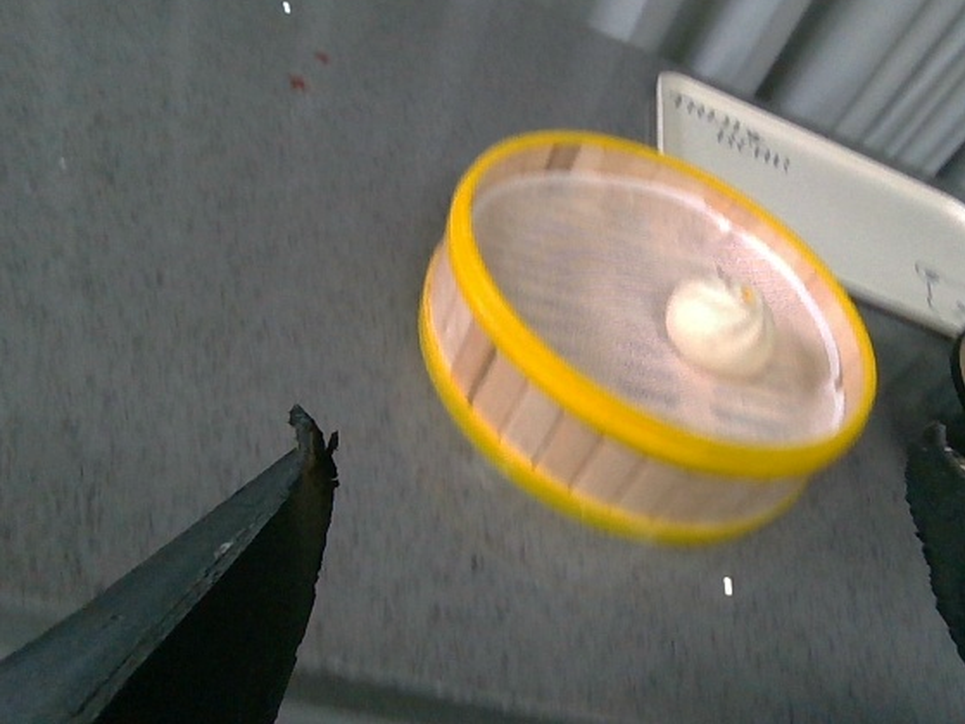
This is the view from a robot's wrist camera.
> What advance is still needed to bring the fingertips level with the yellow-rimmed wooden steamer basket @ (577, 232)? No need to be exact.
~27 centimeters.
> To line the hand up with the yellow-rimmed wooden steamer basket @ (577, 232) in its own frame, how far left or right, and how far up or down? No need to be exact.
Right: 1 centimeter / down: 8 centimeters.
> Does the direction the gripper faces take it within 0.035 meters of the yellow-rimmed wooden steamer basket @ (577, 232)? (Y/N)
N.
